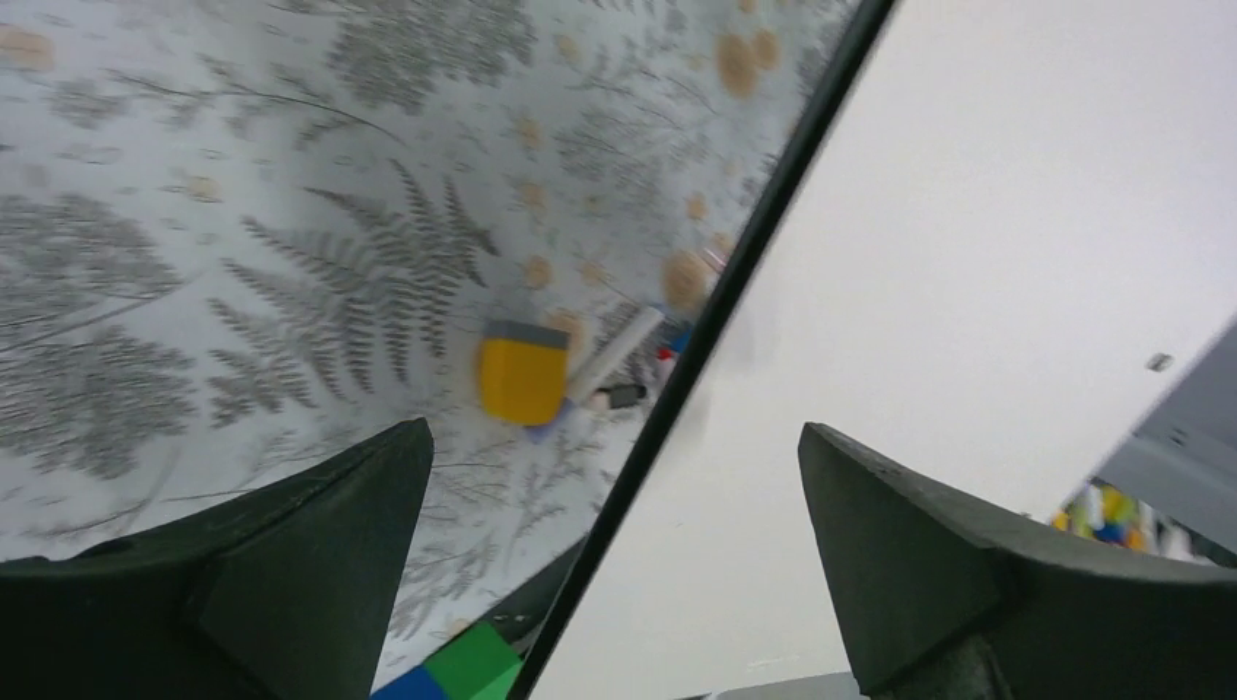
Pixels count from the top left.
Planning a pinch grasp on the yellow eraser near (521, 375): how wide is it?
about 0.047 m

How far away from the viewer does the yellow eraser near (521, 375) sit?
about 0.324 m

